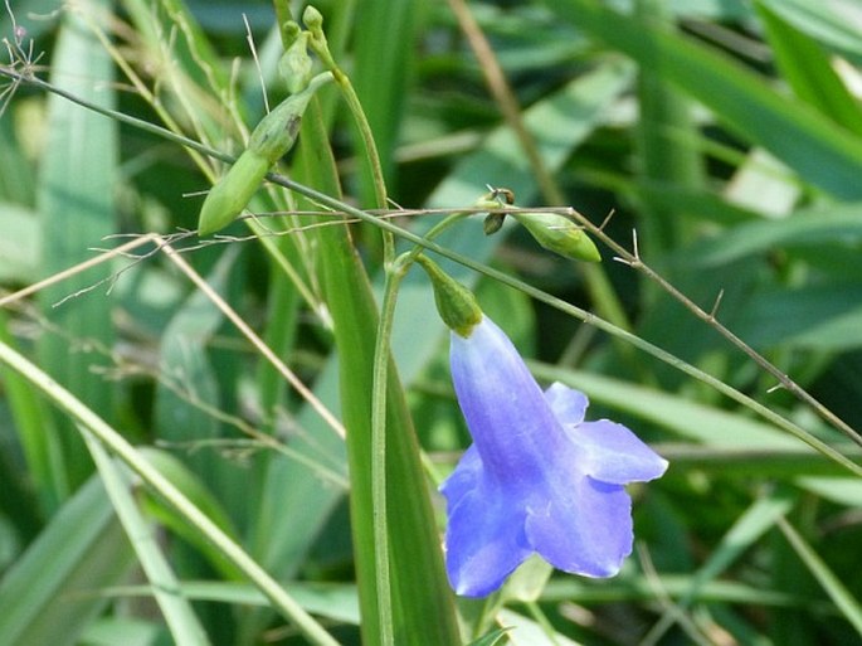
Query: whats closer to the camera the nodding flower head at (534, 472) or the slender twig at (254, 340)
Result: The nodding flower head, I think.
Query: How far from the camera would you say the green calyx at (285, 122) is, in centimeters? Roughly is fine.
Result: The green calyx at (285, 122) sits about 31 centimeters away.
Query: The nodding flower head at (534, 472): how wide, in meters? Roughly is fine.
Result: Roughly 0.04 meters.
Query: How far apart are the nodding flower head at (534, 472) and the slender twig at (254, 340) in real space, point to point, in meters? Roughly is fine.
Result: 0.10 meters
